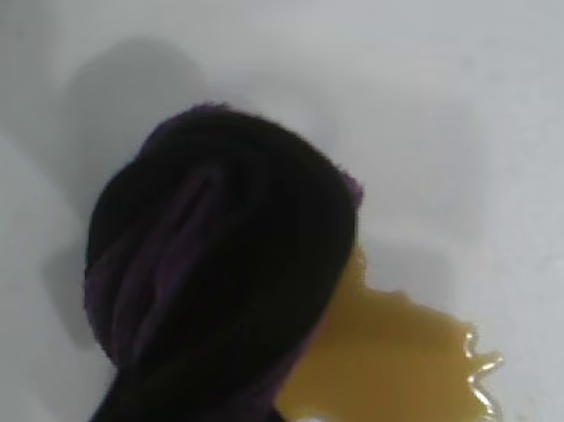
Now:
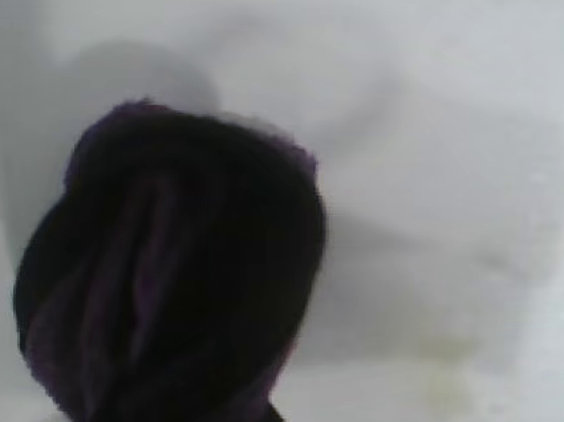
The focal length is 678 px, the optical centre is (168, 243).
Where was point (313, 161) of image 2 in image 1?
[361, 191]
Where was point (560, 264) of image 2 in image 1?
[562, 284]
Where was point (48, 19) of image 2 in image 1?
[143, 72]
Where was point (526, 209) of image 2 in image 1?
[532, 236]
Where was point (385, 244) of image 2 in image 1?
[415, 264]
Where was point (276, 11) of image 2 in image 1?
[329, 71]
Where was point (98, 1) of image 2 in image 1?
[185, 60]
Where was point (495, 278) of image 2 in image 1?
[508, 295]
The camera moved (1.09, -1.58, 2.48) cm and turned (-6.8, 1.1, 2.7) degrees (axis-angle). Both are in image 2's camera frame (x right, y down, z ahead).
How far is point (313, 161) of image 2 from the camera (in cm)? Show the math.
In image 1: (361, 191)
Lens distortion: small
Without the rotation = (361, 191) rotated by (6.8, -1.1, -2.7) degrees = (346, 101)
Shift in y = 101 - 161 = -60 px
Pixels from centre = 101 - 243 = -142 px
Depth = (focal length × move down - pixels from centre × move ahead) / shift = (678 × (-1.58) - (-142) × 2.48) / (-60) = (-1071.24 - (-352.16)) / (-60) = -719.08 / (-60) = 12.0 cm
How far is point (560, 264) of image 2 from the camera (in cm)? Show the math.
In image 1: (562, 284)
Lens distortion: small
Without the rotation = (562, 284) rotated by (6.8, -1.1, -2.7) degrees = (545, 185)
Shift in y = 185 - 264 = -79 px
Pixels from centre = 185 - 243 = -58 px
Depth = (focal length × move down - pixels from centre × move ahead) / shift = (678 × (-1.58) - (-58) × 2.48) / (-79) = (-1071.24 - (-143.84)) / (-79) = -927.4 / (-79) = 11.7 cm
